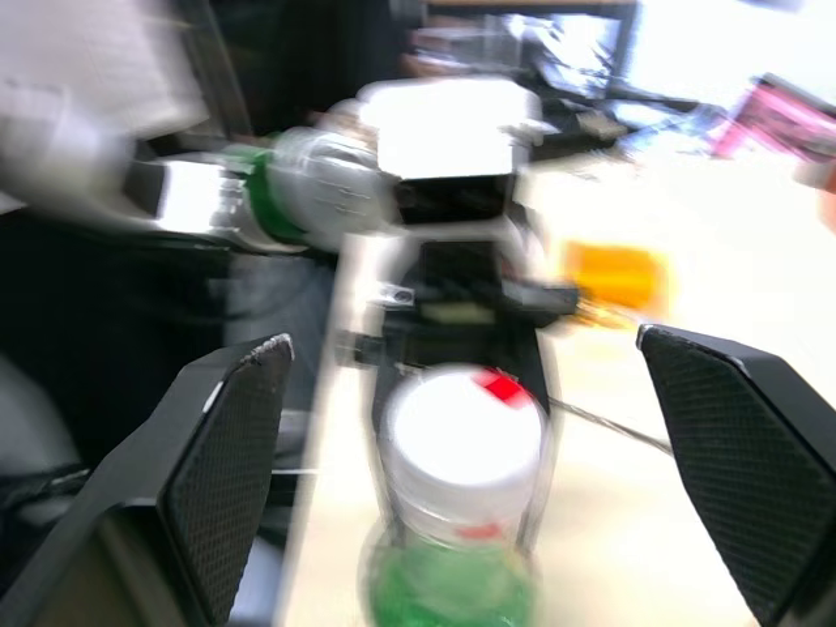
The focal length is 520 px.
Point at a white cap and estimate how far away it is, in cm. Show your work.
Pixel: (465, 425)
Endpoints: (463, 366), (463, 538)
Span in the image = 538 - 366 = 172 px
Real span ≈ 3.5 cm
Distance = focal length × real span / span in the image = 520 × 3.5 / 172 = 10.6 cm
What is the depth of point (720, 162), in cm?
68.1
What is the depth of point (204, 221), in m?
0.309
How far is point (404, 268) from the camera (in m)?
0.180
